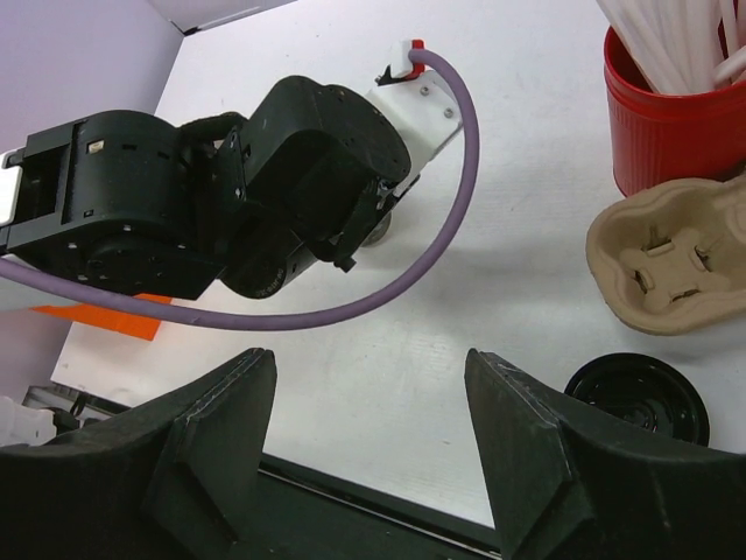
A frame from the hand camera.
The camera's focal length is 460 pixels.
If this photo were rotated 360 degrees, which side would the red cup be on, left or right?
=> right
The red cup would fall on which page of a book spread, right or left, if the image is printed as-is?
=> right
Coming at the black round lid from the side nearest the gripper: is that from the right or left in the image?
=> left
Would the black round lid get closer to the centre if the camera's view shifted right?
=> yes
